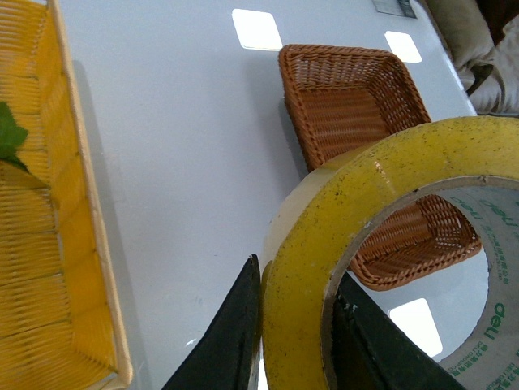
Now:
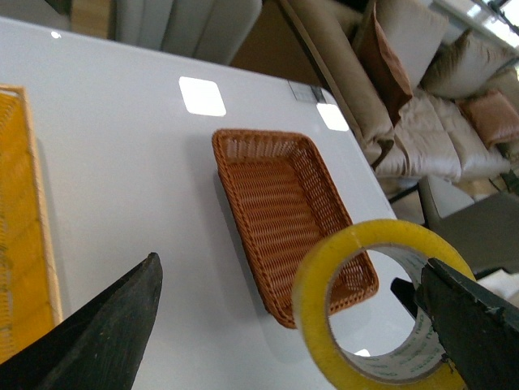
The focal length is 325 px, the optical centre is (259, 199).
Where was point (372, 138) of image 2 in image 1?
[466, 63]
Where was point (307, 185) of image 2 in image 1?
[392, 118]
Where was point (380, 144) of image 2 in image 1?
[474, 71]
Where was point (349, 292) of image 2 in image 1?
[441, 249]
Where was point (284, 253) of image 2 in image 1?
hidden
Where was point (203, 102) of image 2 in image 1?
[266, 16]
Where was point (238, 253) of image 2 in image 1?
hidden
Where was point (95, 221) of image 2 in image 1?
[146, 157]
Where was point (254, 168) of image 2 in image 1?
[327, 96]
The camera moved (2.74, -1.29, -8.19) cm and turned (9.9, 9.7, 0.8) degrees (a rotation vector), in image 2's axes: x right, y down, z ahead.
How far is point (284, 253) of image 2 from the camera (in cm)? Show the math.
Same point in image 1: hidden, so can't triangulate
Depth by eye ~ 56.1 cm
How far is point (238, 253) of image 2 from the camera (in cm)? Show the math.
Same point in image 1: hidden, so can't triangulate
Depth by eye ~ 52.9 cm
